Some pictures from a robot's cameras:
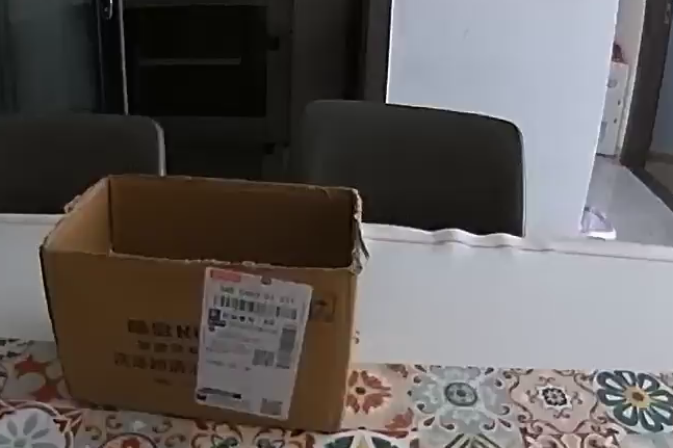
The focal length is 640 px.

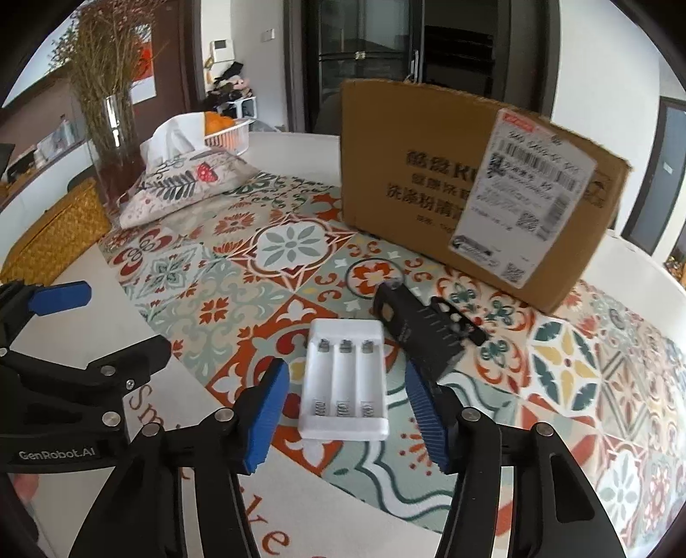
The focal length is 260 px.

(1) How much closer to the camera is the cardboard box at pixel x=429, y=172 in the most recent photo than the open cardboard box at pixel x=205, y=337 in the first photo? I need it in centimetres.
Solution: 29.1 centimetres
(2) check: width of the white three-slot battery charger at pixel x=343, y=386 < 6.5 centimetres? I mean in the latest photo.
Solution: Yep
